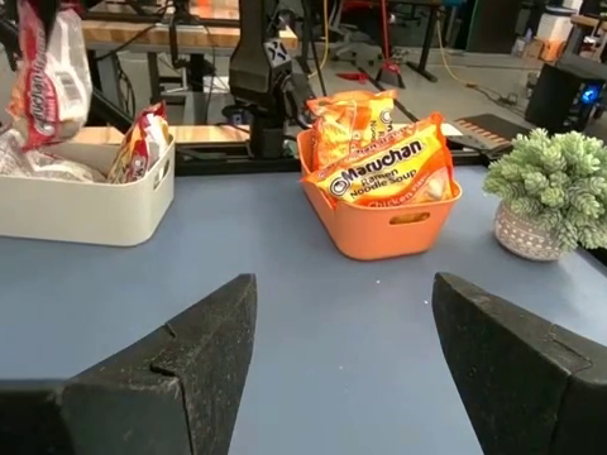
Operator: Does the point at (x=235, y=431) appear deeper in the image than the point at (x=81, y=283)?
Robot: no
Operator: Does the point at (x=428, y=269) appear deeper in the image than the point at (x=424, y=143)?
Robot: yes
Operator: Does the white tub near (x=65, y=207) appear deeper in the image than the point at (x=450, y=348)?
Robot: yes
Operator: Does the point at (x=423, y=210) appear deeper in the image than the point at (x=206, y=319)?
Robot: yes
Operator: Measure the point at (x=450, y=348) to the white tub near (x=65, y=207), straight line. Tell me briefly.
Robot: Best guess: 0.42 m.
